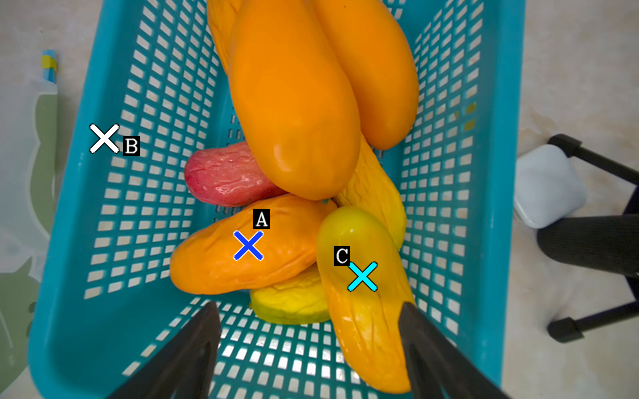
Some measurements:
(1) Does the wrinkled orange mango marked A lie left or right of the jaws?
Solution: For the wrinkled orange mango marked A, it's left.
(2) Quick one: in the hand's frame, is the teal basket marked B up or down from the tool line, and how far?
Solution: Target offset 5.2 centimetres up.
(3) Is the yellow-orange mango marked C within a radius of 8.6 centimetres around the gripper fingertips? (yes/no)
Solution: yes
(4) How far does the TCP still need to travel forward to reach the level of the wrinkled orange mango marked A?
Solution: 6.1 centimetres ahead.
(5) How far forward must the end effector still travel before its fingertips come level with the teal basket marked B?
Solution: Around 7.8 centimetres forward.
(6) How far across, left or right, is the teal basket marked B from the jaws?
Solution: 13.5 centimetres left to line up with the teal basket marked B.
